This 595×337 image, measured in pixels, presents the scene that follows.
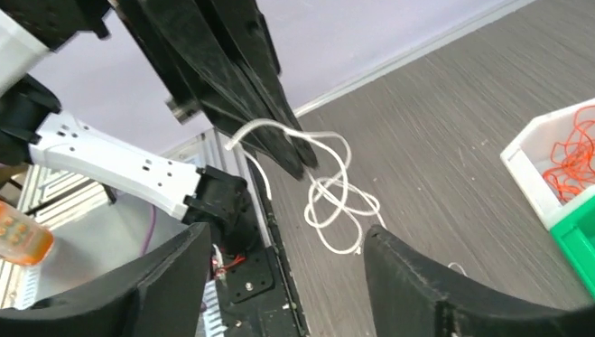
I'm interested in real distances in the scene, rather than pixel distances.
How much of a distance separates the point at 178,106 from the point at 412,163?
0.430 m

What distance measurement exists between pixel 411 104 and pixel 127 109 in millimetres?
526

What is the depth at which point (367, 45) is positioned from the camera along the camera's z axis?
2.667 ft

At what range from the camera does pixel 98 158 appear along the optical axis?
1.553 ft

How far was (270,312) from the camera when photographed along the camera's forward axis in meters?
0.526

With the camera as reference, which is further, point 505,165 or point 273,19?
point 273,19

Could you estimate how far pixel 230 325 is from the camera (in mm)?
530

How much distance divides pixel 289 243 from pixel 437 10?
567mm

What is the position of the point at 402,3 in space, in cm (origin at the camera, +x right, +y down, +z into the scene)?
(20.3, -32.0, 77.0)

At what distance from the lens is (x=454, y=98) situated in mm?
649

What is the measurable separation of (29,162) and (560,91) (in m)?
0.730

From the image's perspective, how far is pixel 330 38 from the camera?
2.550 ft

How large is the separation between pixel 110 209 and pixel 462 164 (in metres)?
0.669

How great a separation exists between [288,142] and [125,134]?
2.168 ft

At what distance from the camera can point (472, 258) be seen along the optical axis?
1.564ft

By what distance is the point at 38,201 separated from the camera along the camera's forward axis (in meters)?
0.909

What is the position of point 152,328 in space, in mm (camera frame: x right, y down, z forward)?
(-33, 37, 88)

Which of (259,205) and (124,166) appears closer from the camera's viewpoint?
(124,166)

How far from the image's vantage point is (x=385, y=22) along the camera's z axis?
2.586 feet

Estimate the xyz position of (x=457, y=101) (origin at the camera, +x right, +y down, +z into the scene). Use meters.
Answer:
(0.261, -0.109, 0.643)

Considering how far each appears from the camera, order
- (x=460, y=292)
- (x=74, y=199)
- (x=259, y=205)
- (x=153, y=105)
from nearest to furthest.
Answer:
(x=460, y=292)
(x=259, y=205)
(x=153, y=105)
(x=74, y=199)

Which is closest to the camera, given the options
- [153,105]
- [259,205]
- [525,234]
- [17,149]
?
[17,149]

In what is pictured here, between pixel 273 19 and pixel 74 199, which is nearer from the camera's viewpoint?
pixel 273 19
